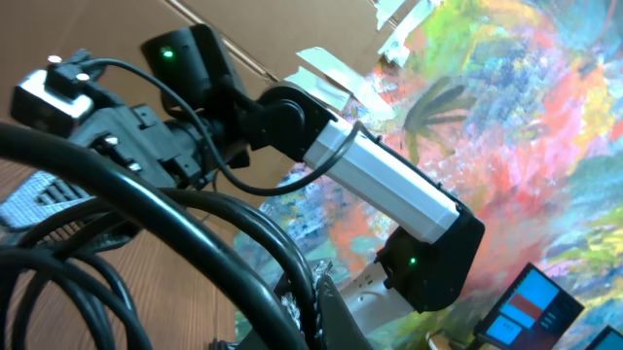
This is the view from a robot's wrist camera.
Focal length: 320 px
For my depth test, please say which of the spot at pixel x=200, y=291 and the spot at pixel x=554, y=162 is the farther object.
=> spot at pixel x=554, y=162
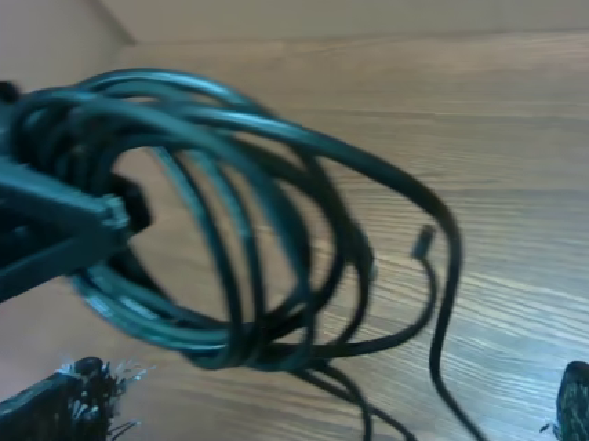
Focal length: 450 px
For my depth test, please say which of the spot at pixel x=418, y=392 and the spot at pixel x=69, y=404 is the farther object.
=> spot at pixel x=418, y=392
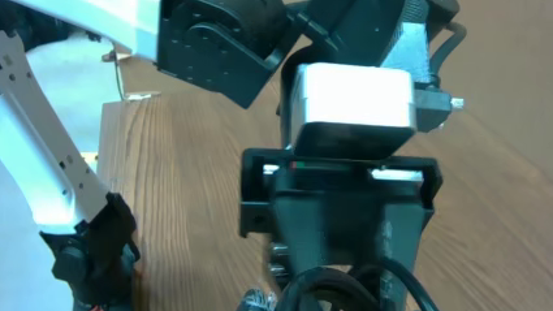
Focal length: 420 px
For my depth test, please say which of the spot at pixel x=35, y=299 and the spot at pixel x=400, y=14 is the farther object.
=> spot at pixel x=35, y=299
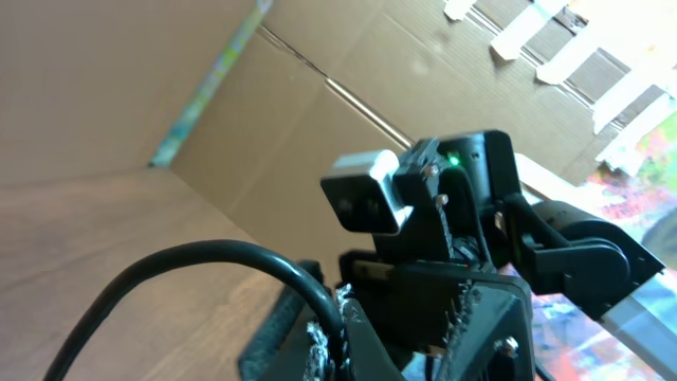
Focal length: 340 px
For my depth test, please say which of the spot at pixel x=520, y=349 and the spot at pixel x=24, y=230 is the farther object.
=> spot at pixel x=24, y=230
